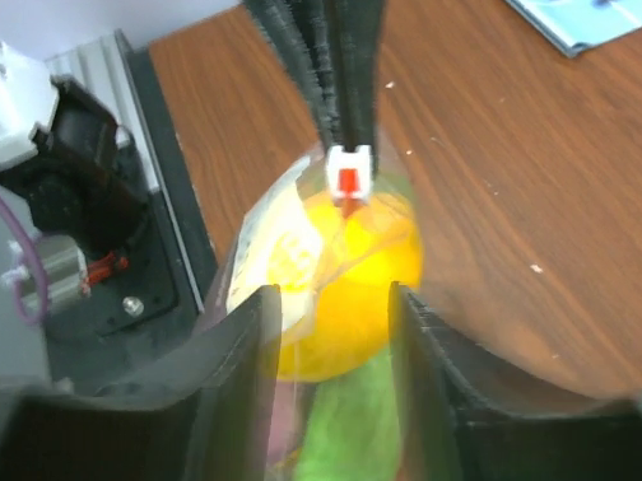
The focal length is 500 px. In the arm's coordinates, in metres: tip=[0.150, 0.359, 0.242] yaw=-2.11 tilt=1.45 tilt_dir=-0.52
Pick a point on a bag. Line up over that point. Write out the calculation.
Bag: pixel (274, 248)
Going straight down, the gripper lands at: (340, 311)
Gap right in the image ≈ -0.020 m
Gap up in the image ≈ 0.020 m
Image right, in the arm's axes = (cos(yaw), sin(yaw)) = (cos(-2.11), sin(-2.11)) = (-0.513, -0.858)
Image up, in the arm's axes = (-sin(yaw), cos(yaw)) = (0.858, -0.513)
Move = gap right × image right + gap up × image up = -0.020 × (-0.513, -0.858) + 0.020 × (0.858, -0.513) = (0.027, 0.007) m
Goal = tip + move = (0.150, 0.359) + (0.027, 0.007) = (0.177, 0.366) m
Distance to move = √(0.027² + 0.007²) = 0.028 m
Lined up already (within 0.02 m)? 0.028 ≥ 0.02, so no
